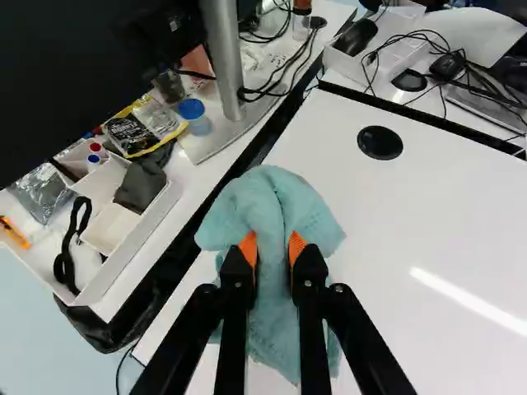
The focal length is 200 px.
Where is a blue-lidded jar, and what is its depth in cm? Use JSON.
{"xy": [191, 113], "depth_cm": 42.4}
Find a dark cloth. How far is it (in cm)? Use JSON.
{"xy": [142, 183], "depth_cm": 33.4}
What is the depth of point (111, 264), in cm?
30.0
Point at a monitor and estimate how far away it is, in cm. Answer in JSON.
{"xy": [67, 74], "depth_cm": 23.0}
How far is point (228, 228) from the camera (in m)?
0.143
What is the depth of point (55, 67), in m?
0.213
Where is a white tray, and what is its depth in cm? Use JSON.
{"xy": [112, 276], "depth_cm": 30.8}
